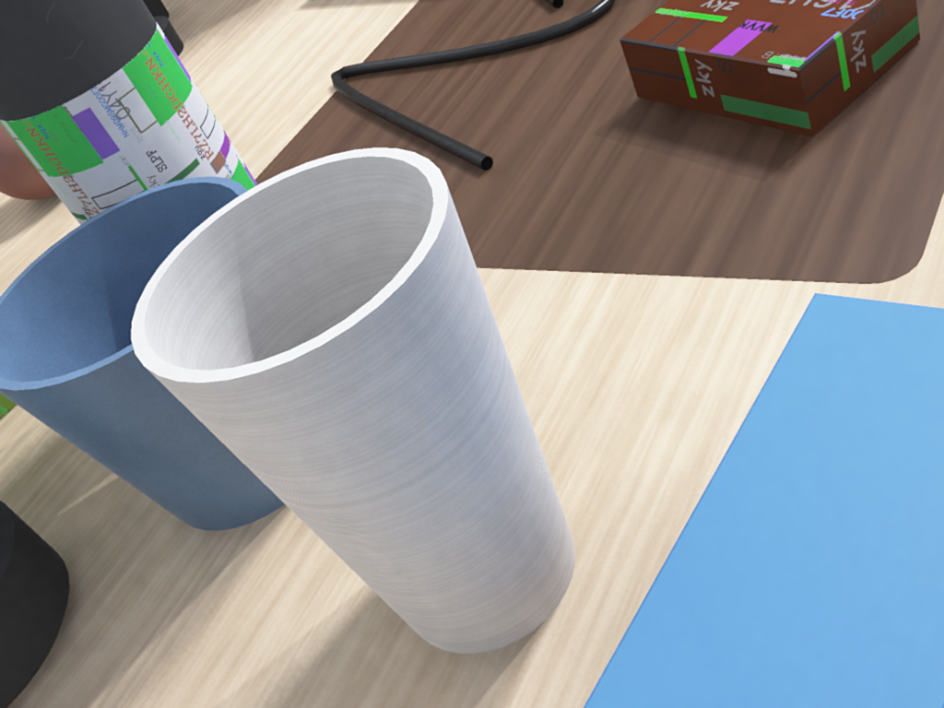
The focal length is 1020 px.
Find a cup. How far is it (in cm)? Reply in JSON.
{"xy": [371, 394], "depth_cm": 18.5}
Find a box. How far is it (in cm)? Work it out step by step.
Position in the image: (768, 56)
Endpoints: (629, 68), (887, 68)
Apparent size = 887 - 629 = 258 px
Actual size: about 9.5 cm
Distance = focal length * actual size / apparent size = 1020 * 9.5 / 258 = 37.6 cm
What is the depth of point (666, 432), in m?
0.28
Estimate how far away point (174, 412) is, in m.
0.28
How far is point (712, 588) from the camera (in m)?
0.19
